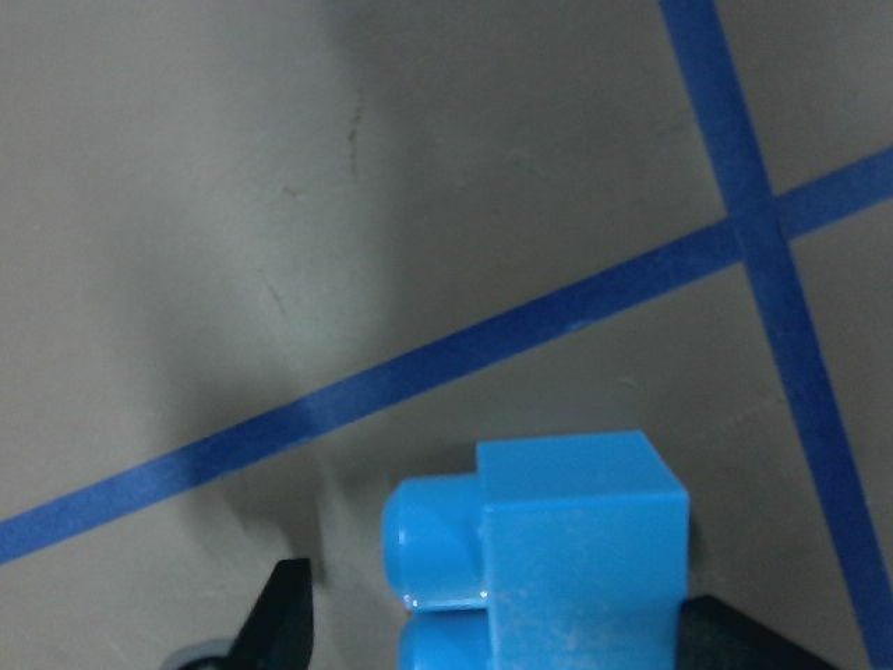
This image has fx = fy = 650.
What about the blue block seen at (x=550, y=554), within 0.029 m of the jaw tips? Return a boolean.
False

